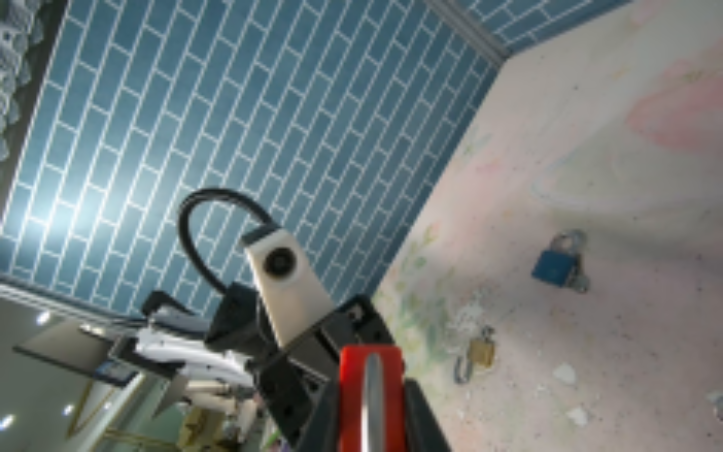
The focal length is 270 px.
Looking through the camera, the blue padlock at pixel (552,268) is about 12.2 inches away.
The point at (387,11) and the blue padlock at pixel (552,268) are 25.3 inches apart.
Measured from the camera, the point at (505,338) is 13.3 inches away.
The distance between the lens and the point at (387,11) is 26.0 inches.
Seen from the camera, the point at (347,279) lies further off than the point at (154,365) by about 15.8 inches.
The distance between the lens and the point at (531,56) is 22.7 inches.
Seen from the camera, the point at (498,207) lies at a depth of 18.1 inches.
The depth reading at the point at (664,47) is 12.9 inches.
